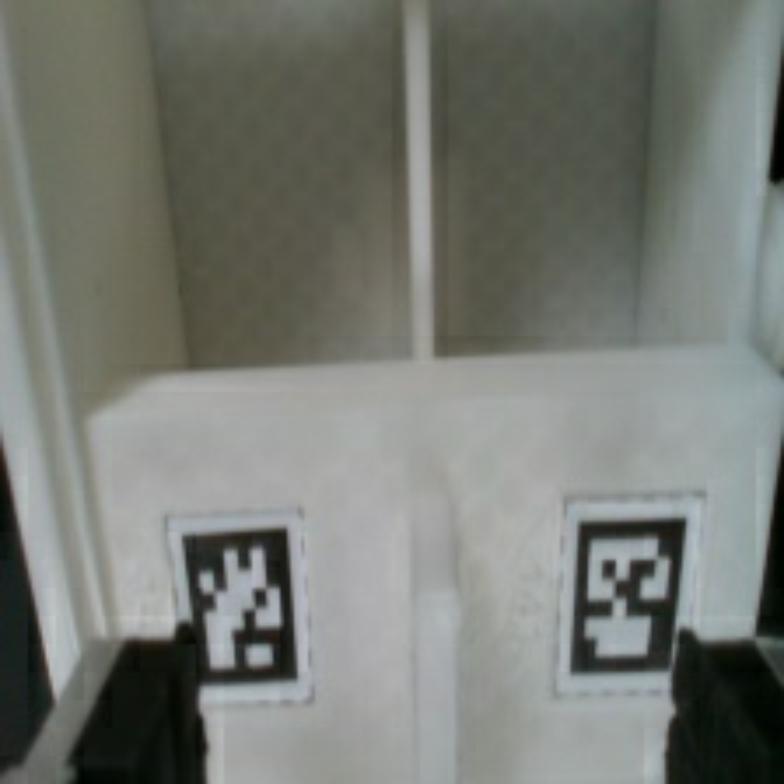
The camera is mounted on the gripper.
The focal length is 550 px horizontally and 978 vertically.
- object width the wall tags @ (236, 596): 2.3 cm
